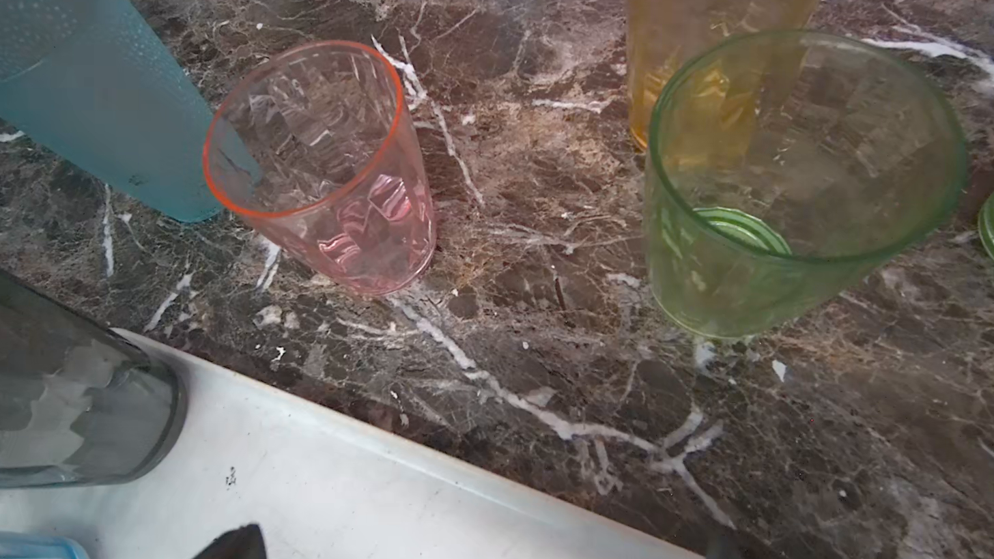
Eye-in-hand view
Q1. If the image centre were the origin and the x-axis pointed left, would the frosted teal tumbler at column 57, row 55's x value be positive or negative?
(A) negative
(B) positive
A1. B

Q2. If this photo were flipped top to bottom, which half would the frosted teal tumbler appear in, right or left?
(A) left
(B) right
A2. A

